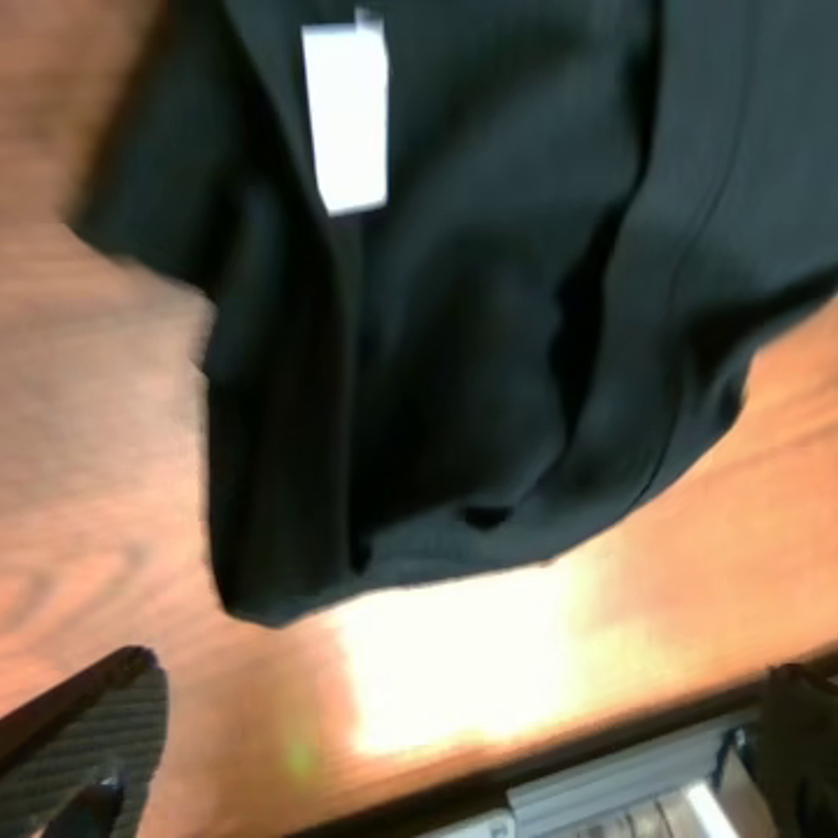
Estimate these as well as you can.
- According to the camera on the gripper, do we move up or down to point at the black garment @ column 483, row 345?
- up
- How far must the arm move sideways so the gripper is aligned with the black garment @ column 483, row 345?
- 0.4 centimetres right
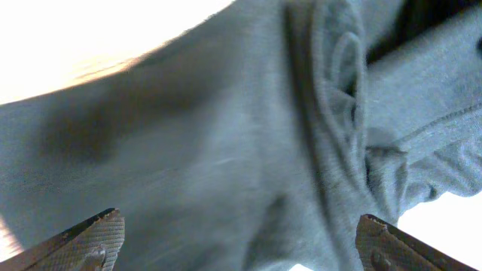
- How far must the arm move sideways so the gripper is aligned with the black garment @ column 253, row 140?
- 0.8 centimetres right
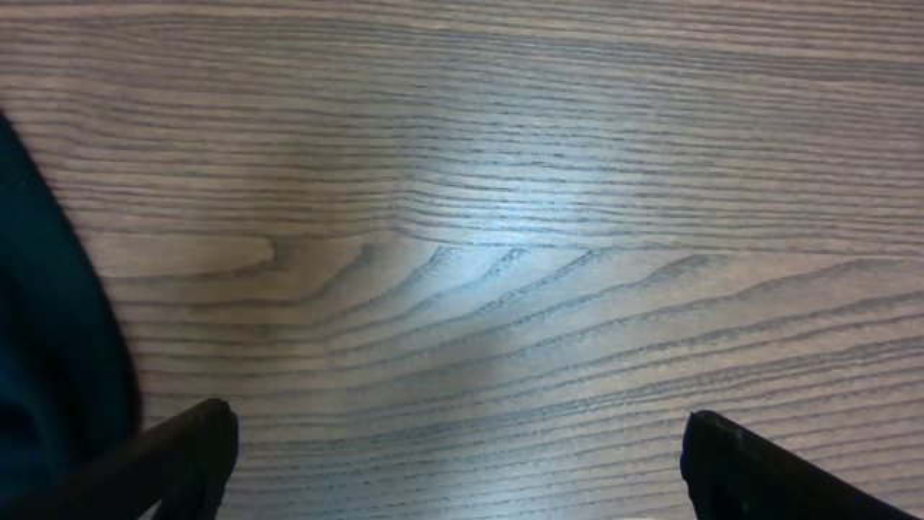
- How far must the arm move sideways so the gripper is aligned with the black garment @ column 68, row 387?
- 13.6 centimetres left
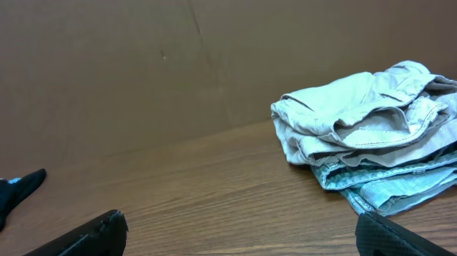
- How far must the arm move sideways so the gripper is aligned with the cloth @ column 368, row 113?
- 17.2 centimetres right
